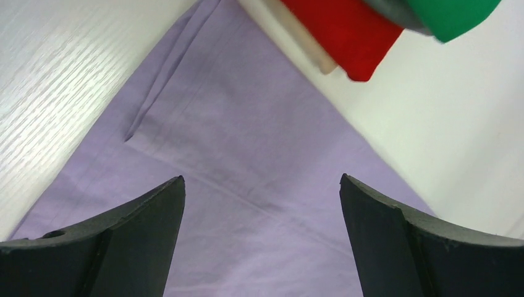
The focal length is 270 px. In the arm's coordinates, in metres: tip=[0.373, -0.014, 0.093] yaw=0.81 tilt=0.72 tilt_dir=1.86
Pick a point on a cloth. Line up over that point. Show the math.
Cloth: at (239, 128)
Where the gripper would land: (223, 148)
Gap right in the image ≈ 0.014 m
Gap up in the image ≈ 0.016 m
Image right, in the arm's axes = (cos(yaw), sin(yaw)) = (cos(0.81), sin(0.81)) = (0.689, 0.724)
Image up, in the arm's axes = (-sin(yaw), cos(yaw)) = (-0.724, 0.689)
Move = gap right × image right + gap up × image up = 0.014 × (0.689, 0.724) + 0.016 × (-0.724, 0.689) = (-0.002, 0.021) m
Goal = tip + move = (0.373, -0.014) + (-0.002, 0.021) = (0.371, 0.007) m
Distance to move = √((-0.002)² + 0.021²) = 0.021 m
Lined up before moving (within 0.02 m)? 0.021 ≥ 0.02, so no
